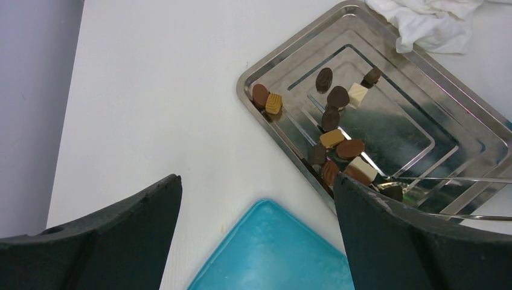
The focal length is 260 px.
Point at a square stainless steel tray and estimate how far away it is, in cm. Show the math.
Pixel: (431, 130)
Endpoints: (305, 27), (459, 213)
Size in pixels = sqrt((459 - 305)**2 + (213 - 27)**2) = 241 px
Actual size ~ 34.5 cm
Depth = focal length * actual size / size in pixels = 260 * 34.5 / 241 = 37.2 cm
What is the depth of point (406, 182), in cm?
34.6
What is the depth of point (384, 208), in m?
0.092
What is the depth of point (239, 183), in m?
0.378
